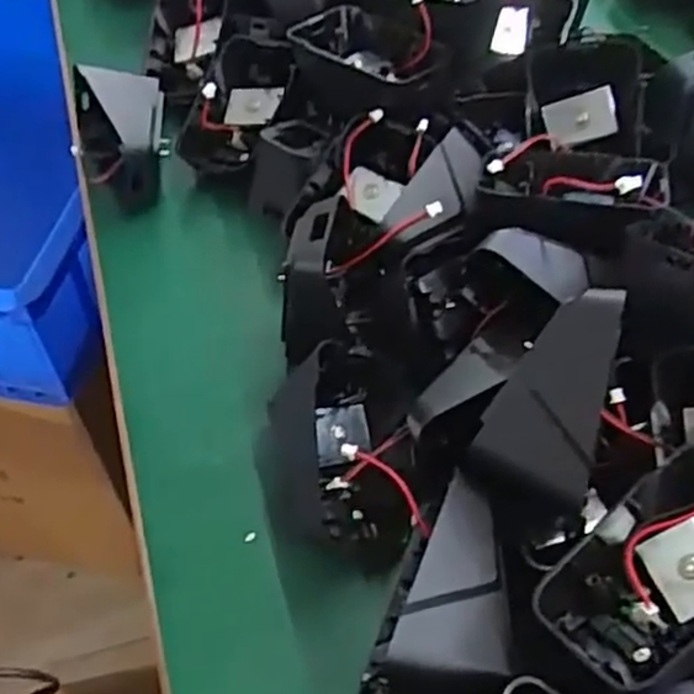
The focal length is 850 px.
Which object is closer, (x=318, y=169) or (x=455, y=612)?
(x=455, y=612)

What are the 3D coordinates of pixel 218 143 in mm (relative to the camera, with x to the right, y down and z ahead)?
(-62, -98, 415)

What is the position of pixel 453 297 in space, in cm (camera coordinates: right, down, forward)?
(4.2, -1.9, 33.4)

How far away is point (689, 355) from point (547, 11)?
235 mm

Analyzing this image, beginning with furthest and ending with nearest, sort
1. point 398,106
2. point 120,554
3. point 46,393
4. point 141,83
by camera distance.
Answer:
point 120,554 > point 46,393 > point 141,83 > point 398,106

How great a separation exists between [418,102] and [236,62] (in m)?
0.100

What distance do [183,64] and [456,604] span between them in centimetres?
32.1

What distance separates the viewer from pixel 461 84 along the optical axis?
1.266ft

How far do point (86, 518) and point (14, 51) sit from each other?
0.488 metres

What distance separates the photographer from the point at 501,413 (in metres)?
0.263

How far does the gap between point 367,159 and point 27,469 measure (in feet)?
2.012

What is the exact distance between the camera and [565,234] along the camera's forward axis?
0.311 meters

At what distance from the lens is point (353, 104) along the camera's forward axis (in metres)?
0.377

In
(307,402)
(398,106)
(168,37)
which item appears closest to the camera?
(307,402)

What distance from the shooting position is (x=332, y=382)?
292 millimetres

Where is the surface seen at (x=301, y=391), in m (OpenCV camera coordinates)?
(-0.016, 0.015, 0.292)

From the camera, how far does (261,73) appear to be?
41.3 cm

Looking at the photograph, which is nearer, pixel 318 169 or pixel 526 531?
pixel 526 531

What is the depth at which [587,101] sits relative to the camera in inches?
13.81

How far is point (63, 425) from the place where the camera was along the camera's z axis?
776 mm

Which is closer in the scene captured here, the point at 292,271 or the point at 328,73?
the point at 292,271

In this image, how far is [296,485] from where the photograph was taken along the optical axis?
0.302 metres

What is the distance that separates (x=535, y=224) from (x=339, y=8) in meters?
0.166
